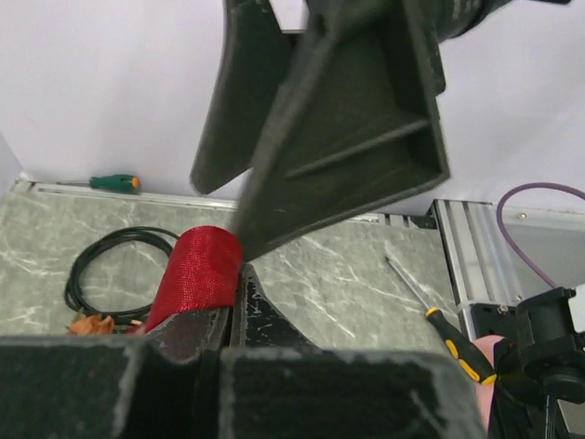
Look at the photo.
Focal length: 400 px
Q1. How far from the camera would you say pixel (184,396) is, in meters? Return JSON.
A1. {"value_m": 0.045}

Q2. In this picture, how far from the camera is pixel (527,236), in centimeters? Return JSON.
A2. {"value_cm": 64.8}

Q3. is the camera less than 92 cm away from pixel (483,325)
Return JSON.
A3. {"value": true}

